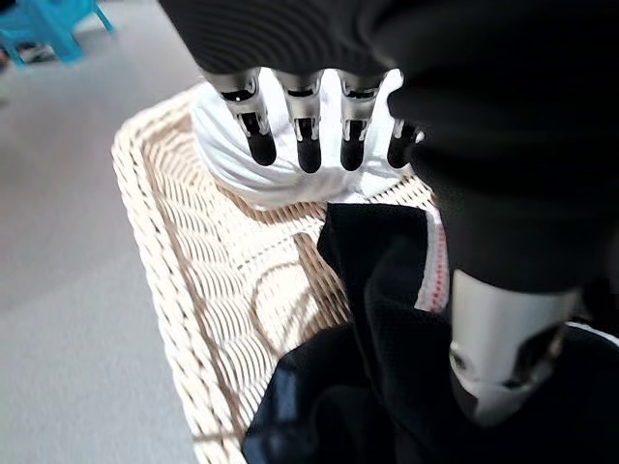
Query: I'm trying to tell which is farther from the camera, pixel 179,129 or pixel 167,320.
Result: Pixel 179,129
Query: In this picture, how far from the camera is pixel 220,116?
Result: ~8.2 inches
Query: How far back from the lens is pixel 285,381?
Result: ~5.6 inches
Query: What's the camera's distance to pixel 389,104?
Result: ~2.5 inches
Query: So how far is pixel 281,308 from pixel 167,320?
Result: ~3.0 inches
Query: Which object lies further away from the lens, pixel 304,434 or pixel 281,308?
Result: Pixel 281,308
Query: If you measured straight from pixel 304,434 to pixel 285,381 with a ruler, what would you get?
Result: ~0.9 inches
